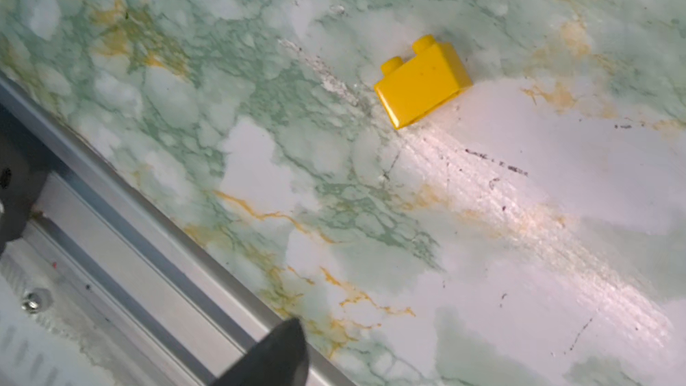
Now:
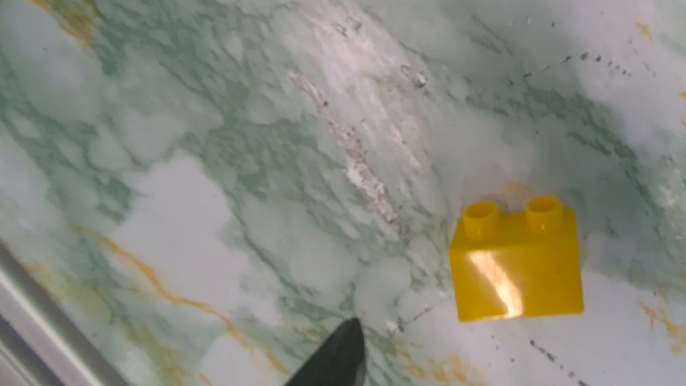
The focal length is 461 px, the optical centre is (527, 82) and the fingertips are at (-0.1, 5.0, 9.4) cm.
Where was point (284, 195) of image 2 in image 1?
[297, 117]
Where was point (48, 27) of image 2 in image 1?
[167, 76]
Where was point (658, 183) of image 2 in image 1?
[492, 1]
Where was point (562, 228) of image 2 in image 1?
[431, 45]
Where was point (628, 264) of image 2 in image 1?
[499, 65]
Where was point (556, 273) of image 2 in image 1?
[432, 69]
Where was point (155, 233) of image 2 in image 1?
[240, 175]
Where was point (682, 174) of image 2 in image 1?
out of view
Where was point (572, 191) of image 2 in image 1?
[445, 32]
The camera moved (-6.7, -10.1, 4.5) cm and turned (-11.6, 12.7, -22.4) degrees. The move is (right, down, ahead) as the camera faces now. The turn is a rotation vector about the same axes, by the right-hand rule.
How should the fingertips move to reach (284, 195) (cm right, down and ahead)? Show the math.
Same point in image 1: (297, 117)
Lens distortion: small
With the camera's turn undone = (297, 117) rotated by (11.6, -12.7, 22.4) degrees = (169, -107)
Parallax in y = -107 − 195 = -302 px
Pixels from centre = -107 − 82 = -189 px
Depth = (focal length × move down − pixels from centre × move ahead) / parallax = (461 × (-10.1) − (-189) × 4.5) / (-302) = (-4656.1 − (-850.5)) / (-302) = -3805.6 / (-302) = 12.6 cm
Right of the camera ≈ -6.7 cm
Down from the camera ≈ 2.9 cm
From the fingertips = (right, down, depth) − fingertips = (-6.7, 2.9, 12.6) − (-0.1, 5.0, 9.4) = (-6.6, -2.1, 3.2) cm
Between the fingers? no
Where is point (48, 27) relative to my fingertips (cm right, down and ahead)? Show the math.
Same point in image 1: (167, 76)
Lens distortion: small
With the camera's turn undone = (167, 76) rotated by (11.6, -12.7, 22.4) degrees = (-4, -237)
Parallax in y = -237 − 27 = -264 px
Pixels from centre = -237 − 82 = -319 px
Depth = (focal length × move down − pixels from centre × move ahead) / parallax = (461 × (-10.1) − (-319) × 4.5) / (-264) = (-4656.1 − (-1435.5)) / (-264) = -3220.6 / (-264) = 12.2 cm
Right of the camera = (x − centre x) × depth / focal length = (48 − 527) × 12.2 / 461 = -12.7 cm
Down from the camera = (y − centre y) × depth / focal length = (27 − 82) × 12.2 / 461 = -1.5 cm
From the fingertips = (right, down, depth) − fingertips = (-12.7, -1.5, 12.2) − (-0.1, 5.0, 9.4) = (-12.6, -6.5, 2.8) cm
Between the fingers? no
